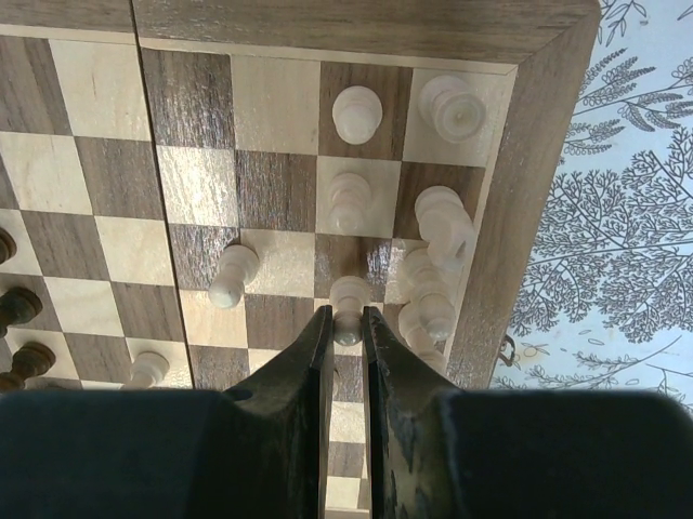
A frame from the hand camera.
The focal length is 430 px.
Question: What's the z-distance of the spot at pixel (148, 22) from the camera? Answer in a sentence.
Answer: It's 0.131 m away.

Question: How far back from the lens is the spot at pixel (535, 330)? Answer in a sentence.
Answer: Its depth is about 0.216 m.

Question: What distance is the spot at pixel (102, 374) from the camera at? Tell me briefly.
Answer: Roughly 0.208 m from the viewpoint.

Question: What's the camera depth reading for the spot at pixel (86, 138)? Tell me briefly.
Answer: Around 0.150 m.

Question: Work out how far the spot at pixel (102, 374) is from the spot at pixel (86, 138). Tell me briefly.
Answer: About 0.119 m, straight-line.

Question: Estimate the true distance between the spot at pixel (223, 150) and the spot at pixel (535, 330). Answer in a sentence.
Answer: I'd say 0.171 m.

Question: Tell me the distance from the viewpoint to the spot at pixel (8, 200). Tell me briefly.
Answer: Looks like 0.163 m.

